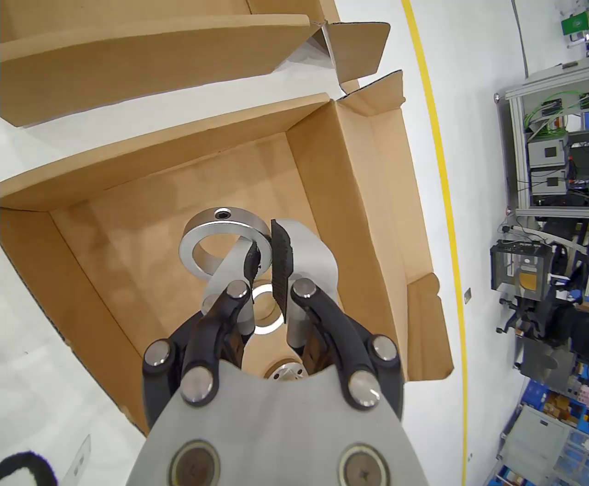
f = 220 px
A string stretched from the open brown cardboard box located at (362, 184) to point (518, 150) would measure 296.5 centimetres.
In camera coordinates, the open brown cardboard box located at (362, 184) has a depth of 19.6 centimetres.
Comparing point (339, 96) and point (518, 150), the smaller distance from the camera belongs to point (339, 96).
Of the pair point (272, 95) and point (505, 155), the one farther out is point (505, 155).
